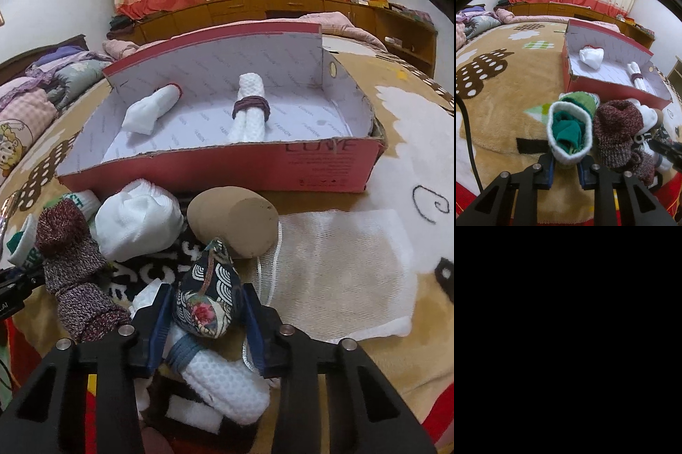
Find the distance between point (129, 109) and the camera. Use millimeters.

Approx. 204 mm.

From the camera's point of view, how much farther is point (238, 262) than the white roll at (225, 379) (millimeters)?

Approx. 44 mm.

Please compare point (340, 198) and the patterned pouch at (208, 300) and say which is nearer to the camera.

The patterned pouch at (208, 300).

